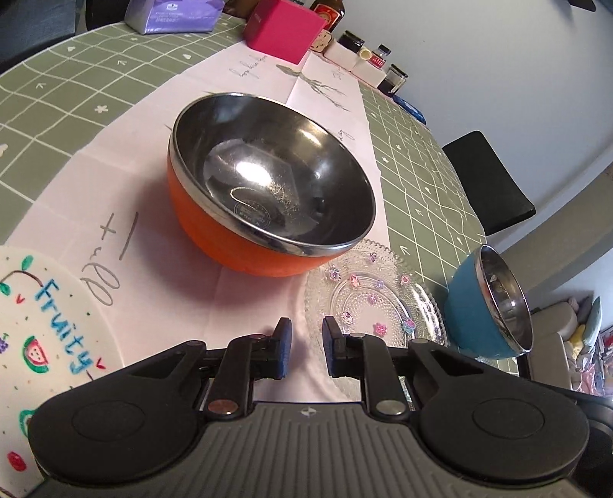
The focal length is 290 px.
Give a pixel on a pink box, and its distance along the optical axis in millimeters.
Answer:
(284, 30), 418 millimeters

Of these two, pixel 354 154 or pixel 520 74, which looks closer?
pixel 354 154

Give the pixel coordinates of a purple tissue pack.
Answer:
[172,15]

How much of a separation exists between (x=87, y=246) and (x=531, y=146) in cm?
136.7

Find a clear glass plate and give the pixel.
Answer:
[375, 302]

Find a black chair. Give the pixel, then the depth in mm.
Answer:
(490, 179), 592 mm

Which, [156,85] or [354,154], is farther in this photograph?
[354,154]

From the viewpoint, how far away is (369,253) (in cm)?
26.4

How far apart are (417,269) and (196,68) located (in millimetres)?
372

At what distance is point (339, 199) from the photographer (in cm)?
18.8

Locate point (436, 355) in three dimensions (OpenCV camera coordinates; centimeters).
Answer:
(4.4, 3.4, 8.6)

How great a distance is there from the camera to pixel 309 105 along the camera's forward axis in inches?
15.30

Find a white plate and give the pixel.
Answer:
(46,325)

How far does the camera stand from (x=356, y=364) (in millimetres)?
101

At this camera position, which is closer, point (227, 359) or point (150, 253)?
point (227, 359)

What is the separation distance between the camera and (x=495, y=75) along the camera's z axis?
686 millimetres

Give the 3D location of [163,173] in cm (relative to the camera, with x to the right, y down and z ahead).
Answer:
(-10.7, -6.1, 18.8)

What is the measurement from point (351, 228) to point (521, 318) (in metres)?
0.263

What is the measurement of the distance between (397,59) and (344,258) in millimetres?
836

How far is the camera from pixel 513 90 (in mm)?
710

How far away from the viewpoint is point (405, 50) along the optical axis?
0.697 metres

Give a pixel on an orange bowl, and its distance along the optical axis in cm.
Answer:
(214,226), 12.0 cm

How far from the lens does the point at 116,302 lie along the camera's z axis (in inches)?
5.02
